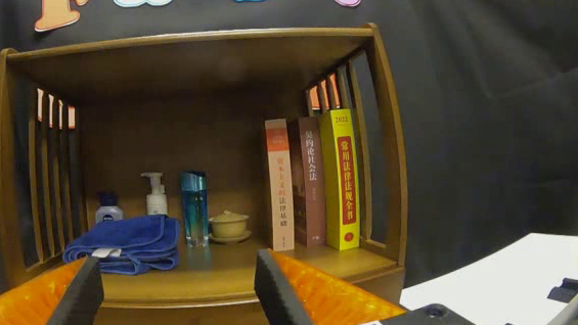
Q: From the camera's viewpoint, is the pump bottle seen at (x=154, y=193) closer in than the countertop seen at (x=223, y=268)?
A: no
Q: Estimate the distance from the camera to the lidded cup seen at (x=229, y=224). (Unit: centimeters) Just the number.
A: 69.8
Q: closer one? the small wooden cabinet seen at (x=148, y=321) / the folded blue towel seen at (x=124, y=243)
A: small wooden cabinet
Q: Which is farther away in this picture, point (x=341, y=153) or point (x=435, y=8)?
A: point (x=435, y=8)
